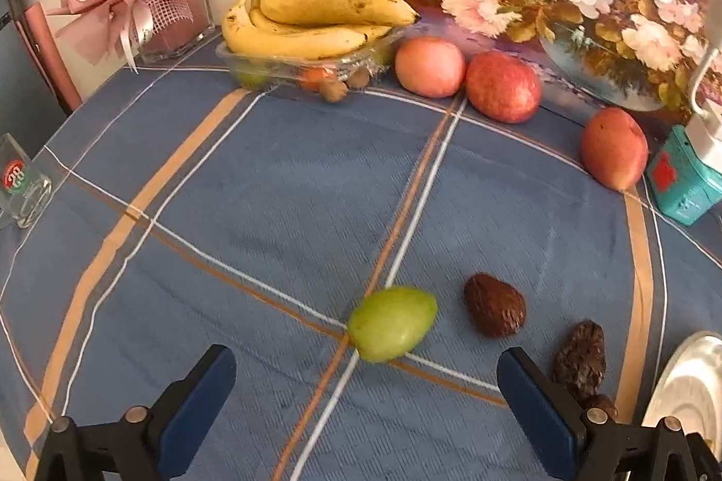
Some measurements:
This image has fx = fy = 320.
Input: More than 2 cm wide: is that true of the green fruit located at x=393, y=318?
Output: Yes.
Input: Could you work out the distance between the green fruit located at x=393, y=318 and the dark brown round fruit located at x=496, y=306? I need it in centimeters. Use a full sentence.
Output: The estimated distance from the dark brown round fruit located at x=496, y=306 to the green fruit located at x=393, y=318 is 6.0 cm.
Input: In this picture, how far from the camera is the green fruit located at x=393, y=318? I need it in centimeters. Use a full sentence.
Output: Measured from the camera, the green fruit located at x=393, y=318 is 15.7 cm away.
